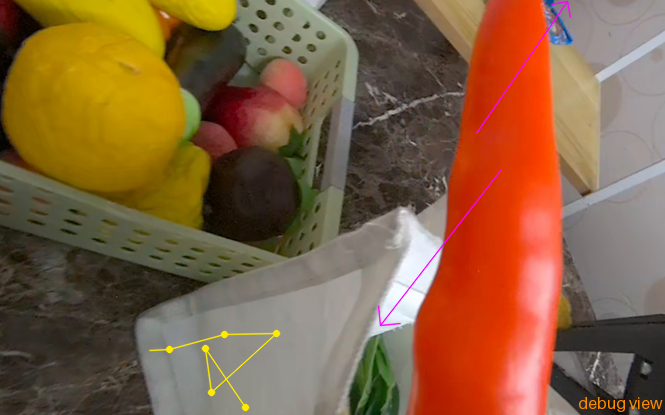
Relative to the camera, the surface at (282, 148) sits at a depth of 376 mm.
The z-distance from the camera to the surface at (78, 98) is 231 mm.
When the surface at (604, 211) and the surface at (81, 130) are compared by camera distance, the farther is the surface at (604, 211).
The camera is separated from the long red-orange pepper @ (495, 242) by 72 mm.
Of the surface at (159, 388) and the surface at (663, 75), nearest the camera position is the surface at (159, 388).
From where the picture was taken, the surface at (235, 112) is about 370 mm away.
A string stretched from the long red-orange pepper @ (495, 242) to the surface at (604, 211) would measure 714 mm.
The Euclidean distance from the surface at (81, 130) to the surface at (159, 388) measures 153 mm.
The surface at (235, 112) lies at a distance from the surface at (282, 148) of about 40 mm.
